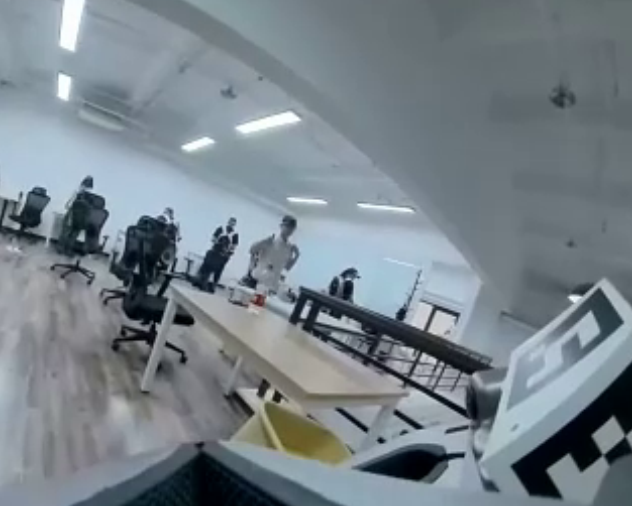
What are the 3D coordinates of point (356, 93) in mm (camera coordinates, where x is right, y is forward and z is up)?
(316, 2068, 1055)

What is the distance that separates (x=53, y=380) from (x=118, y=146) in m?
5.148

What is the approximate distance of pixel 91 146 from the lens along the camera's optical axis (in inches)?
180.84

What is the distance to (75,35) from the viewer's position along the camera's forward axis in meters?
2.288

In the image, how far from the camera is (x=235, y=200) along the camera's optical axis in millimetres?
6148

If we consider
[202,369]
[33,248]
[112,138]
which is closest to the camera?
[202,369]

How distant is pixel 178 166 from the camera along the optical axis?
5538 mm

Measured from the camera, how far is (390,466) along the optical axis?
0.170m

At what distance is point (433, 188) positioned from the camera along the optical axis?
118.93 inches

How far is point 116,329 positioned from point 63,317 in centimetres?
51.5

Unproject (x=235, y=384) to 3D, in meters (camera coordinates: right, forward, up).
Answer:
(-0.579, 2.196, -1.027)

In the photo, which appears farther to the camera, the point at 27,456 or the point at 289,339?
the point at 289,339

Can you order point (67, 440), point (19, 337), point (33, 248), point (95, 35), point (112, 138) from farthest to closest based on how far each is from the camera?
point (112, 138)
point (33, 248)
point (95, 35)
point (19, 337)
point (67, 440)

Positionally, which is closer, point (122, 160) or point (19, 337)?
point (19, 337)

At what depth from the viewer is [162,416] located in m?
1.483

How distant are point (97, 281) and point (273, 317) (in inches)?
127.64

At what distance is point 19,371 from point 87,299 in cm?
188.7

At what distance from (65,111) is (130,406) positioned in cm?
579.2

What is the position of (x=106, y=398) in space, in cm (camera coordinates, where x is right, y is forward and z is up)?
(-116.6, 134.5, -85.7)

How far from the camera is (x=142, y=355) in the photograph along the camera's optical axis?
210.7 cm

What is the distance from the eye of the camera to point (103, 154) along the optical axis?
473.6 cm

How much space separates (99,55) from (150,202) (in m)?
2.766

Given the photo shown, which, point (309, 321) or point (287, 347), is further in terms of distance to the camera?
point (309, 321)
